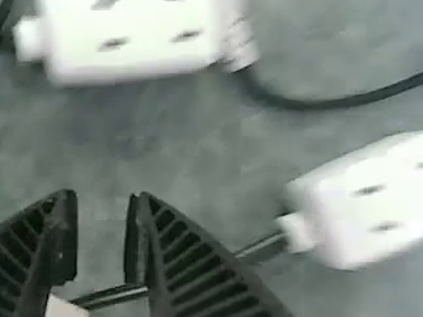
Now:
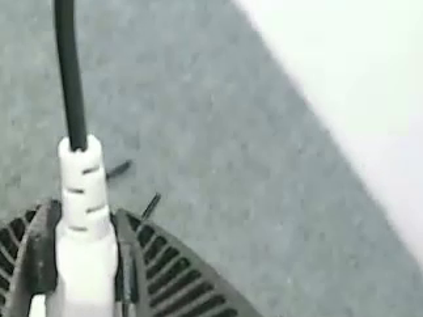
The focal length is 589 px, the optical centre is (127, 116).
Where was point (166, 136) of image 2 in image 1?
out of view
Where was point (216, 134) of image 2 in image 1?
out of view
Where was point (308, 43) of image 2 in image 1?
out of view
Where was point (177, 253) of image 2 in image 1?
on the gripper
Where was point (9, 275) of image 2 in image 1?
on the gripper
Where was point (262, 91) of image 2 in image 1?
out of view
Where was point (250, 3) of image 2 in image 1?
out of view
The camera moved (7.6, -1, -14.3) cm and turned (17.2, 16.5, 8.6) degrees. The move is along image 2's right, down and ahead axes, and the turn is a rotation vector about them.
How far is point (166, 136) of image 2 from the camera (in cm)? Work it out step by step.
In image 1: out of view, so can't triangulate
Depth ≈ 42.8 cm
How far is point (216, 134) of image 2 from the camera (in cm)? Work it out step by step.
In image 1: out of view, so can't triangulate
Depth ≈ 45.1 cm
